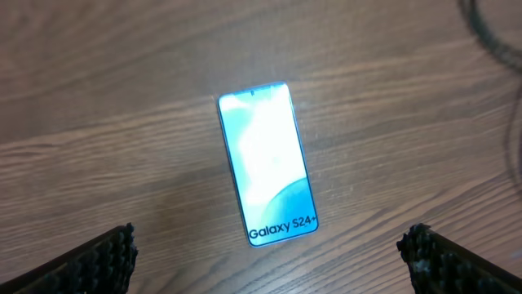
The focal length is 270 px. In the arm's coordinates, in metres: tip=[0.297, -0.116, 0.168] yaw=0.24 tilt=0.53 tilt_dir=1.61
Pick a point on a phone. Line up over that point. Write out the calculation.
Phone: at (256, 109)
Going straight down, the gripper lands at: (241, 191)
Gap right in the image ≈ 0.015 m
Gap up in the image ≈ 0.084 m
Image right, in the arm's axes = (cos(yaw), sin(yaw)) = (cos(0.24), sin(0.24)) = (0.971, 0.238)
Image up, in the arm's axes = (-sin(yaw), cos(yaw)) = (-0.238, 0.971)
Move = gap right × image right + gap up × image up = 0.015 × (0.971, 0.238) + 0.084 × (-0.238, 0.971) = (-0.005, 0.085) m
Target = tip + move = (0.297, -0.116) + (-0.005, 0.085) = (0.292, -0.031) m
Distance to move = √((-0.005)² + 0.085²) = 0.085 m
Lined up before moving (within 0.02 m)? 0.085 ≥ 0.02, so no
